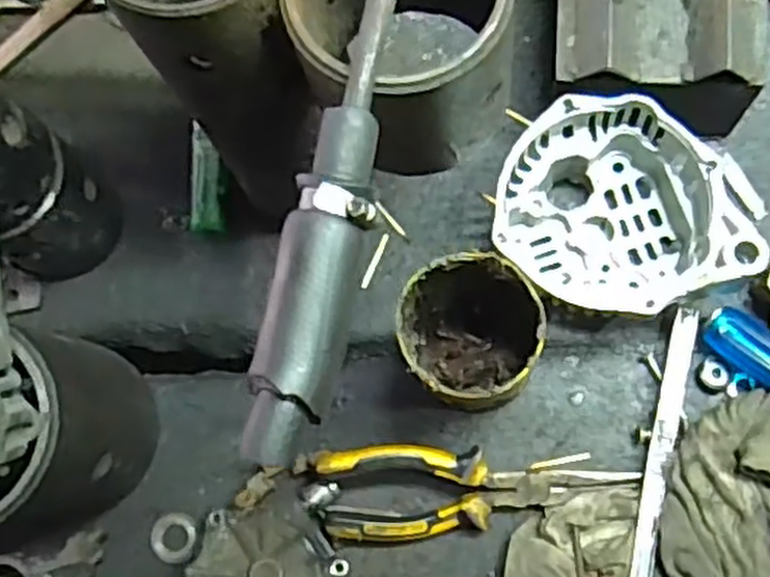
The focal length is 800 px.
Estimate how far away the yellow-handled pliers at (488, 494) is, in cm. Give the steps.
Edge pixels: (303, 496), (638, 482)
Actual size parallel to the image plane: about 20.3 cm
Apparent size = sqrt((638 - 303)^2 + (496 - 482)^2) = 335 px
Distance = focal length * actual size / apparent size = 800 * 20.3 / 335 = 48.5 cm
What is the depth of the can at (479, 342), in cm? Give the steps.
Edge pixels: (471, 251), (471, 413)
Actual size parallel to the image plane: about 9.2 cm
Apparent size = 413 - 251 = 162 px
Distance = focal length * actual size / apparent size = 800 * 9.2 / 162 = 45.4 cm
